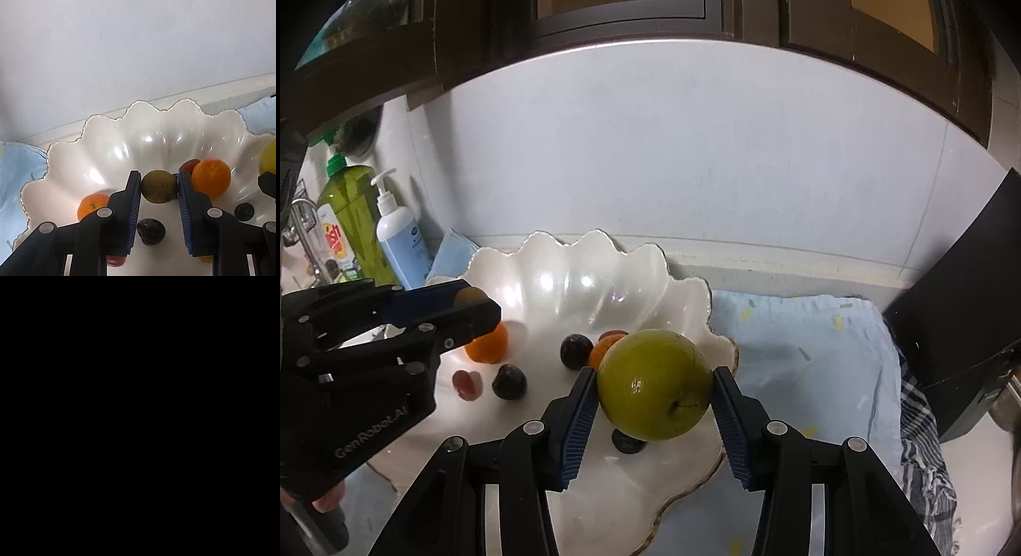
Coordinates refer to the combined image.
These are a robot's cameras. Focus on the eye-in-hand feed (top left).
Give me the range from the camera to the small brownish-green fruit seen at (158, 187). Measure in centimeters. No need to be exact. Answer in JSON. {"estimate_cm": 11}
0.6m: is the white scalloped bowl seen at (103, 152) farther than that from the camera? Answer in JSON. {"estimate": false}
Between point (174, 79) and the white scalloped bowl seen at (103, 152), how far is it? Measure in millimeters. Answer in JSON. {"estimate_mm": 136}
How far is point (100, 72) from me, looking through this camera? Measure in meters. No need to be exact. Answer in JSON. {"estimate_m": 0.22}
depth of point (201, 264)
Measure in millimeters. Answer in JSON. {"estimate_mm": 156}
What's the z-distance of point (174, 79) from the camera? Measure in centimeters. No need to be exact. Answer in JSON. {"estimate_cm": 26}
